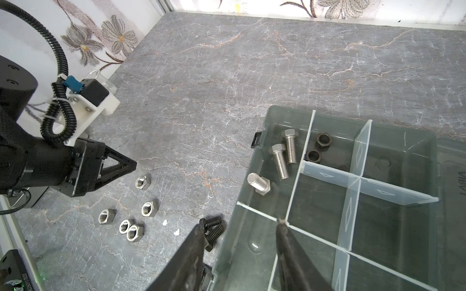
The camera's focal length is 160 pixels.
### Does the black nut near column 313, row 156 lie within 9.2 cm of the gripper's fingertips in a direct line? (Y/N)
N.

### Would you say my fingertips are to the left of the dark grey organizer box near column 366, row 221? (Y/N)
Y.

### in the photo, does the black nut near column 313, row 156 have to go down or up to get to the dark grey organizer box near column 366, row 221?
Down.

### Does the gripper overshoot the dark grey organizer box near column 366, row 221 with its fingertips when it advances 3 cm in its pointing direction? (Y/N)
N.

